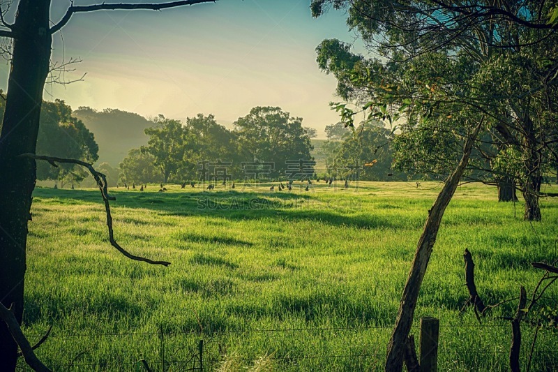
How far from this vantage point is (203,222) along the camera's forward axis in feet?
68.3

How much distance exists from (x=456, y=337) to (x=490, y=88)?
6.44m

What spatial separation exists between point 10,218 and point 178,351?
11.0ft

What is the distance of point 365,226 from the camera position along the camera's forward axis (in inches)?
805

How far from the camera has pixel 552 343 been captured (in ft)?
20.7

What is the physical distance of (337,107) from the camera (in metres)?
4.45

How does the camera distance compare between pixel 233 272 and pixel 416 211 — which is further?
pixel 416 211

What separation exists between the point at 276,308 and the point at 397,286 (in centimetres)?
332

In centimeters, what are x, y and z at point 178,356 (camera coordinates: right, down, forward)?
(-135, 229, 568)

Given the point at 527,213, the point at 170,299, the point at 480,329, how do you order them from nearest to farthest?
1. the point at 480,329
2. the point at 170,299
3. the point at 527,213

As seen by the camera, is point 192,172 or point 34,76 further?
point 192,172

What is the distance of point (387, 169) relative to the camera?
3113 inches

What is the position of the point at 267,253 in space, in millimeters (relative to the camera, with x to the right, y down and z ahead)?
(-376, 2207, 13781)

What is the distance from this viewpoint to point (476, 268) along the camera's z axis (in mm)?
11688

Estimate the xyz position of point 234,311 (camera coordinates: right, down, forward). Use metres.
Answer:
(-0.82, 2.30, 7.73)

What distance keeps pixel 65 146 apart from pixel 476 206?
52.7 m

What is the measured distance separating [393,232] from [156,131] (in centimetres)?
6388

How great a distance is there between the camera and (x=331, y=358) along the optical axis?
5.55 meters

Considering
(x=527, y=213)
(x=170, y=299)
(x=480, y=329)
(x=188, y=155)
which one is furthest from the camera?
(x=188, y=155)

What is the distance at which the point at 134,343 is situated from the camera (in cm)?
597

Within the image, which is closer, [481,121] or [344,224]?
[481,121]

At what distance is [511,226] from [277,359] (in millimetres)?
16883

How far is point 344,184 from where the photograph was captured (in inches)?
2264
